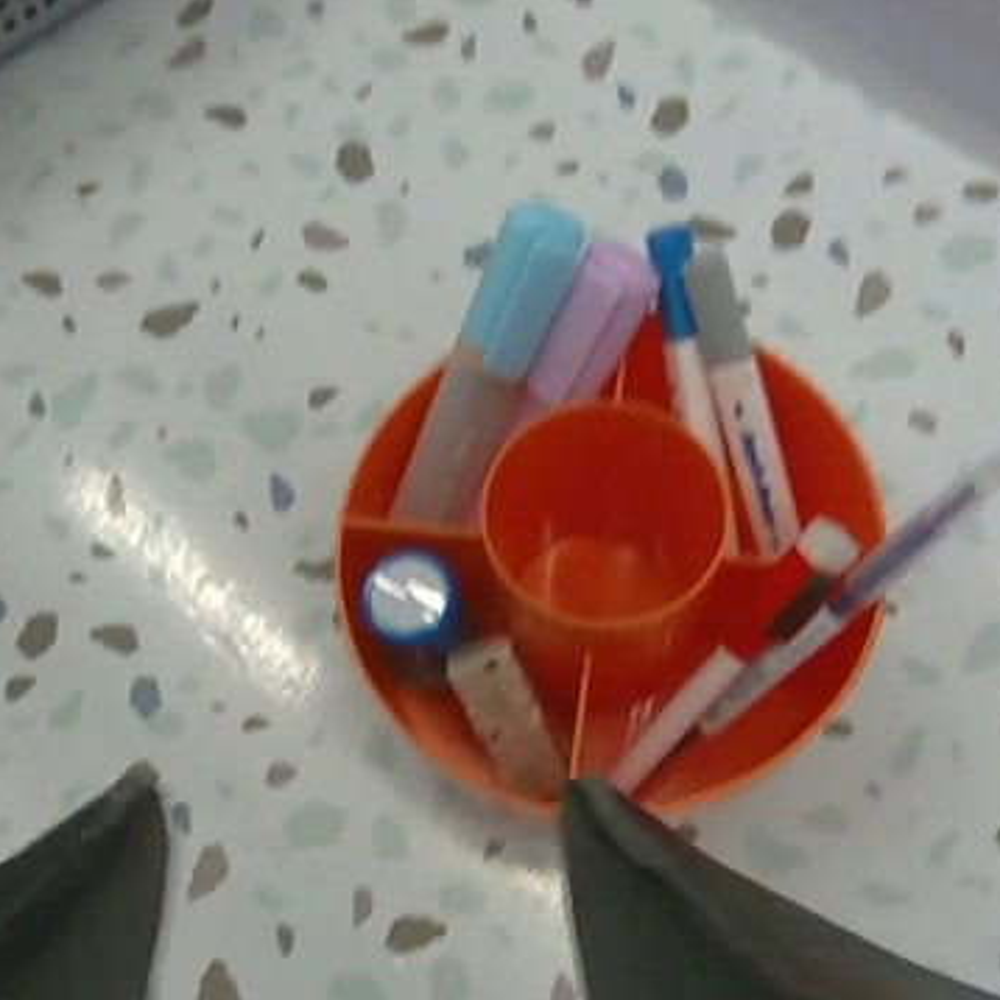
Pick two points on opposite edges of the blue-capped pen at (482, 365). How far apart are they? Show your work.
Physical size ≈ 2.1 cm
Endpoints: (450, 353), (520, 381)
Apparent size = √((520 − 450)² + (381 − 353)²) = 75 px
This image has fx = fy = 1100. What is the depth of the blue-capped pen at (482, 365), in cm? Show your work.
Distance = focal length × physical size ÷ apparent size = 1100 × 2.1 ÷ 75 = 30.8 cm
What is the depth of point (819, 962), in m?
0.082
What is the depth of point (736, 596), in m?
0.294
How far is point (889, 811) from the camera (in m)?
0.365
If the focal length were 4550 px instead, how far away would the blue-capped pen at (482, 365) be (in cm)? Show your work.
Distance = focal length × physical size ÷ apparent size = 4550 × 2.1 ÷ 75 = 127.4 cm
